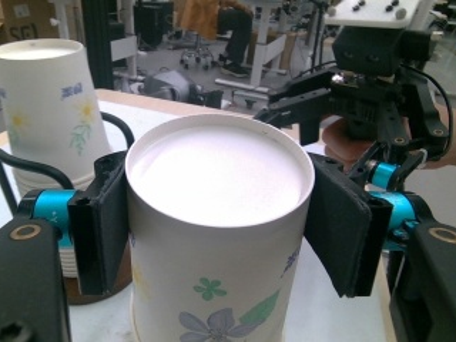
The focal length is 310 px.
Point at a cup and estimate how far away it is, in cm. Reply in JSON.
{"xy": [220, 214], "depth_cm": 8.2}
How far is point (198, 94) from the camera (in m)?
2.087
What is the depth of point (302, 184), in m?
0.091
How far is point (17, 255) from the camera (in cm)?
6.0
